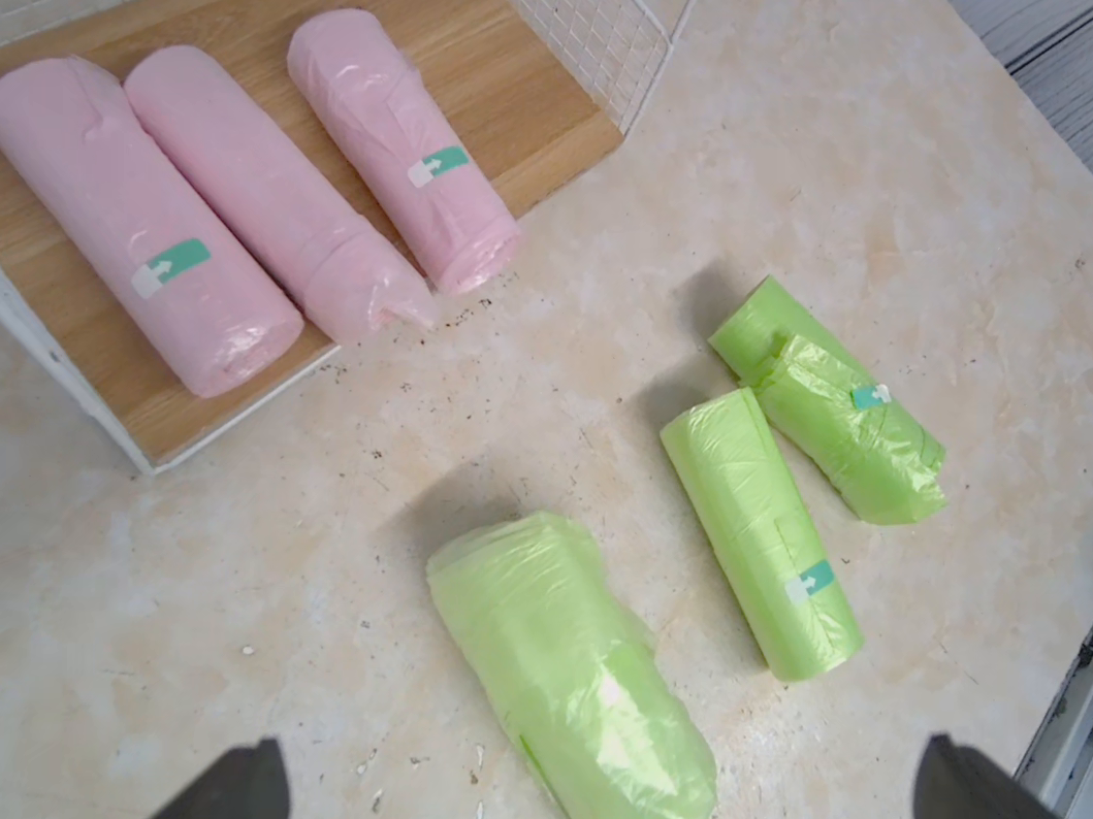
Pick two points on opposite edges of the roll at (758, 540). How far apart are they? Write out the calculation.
Physical size ≈ 4.8 cm
Endpoints: (717, 559), (809, 517)
Size in the image = √((809 − 717)² + (559 − 517)²) = 101 px
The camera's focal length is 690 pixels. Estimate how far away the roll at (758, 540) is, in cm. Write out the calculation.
Depth = focal length × physical size ÷ size in the image = 690 × 4.8 ÷ 101 = 32.8 cm
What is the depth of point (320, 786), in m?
0.271
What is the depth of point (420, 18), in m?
0.389
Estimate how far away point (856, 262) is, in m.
0.452
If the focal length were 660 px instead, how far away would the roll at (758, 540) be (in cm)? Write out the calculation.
Depth = focal length × physical size ÷ size in the image = 660 × 4.8 ÷ 101 = 31.4 cm
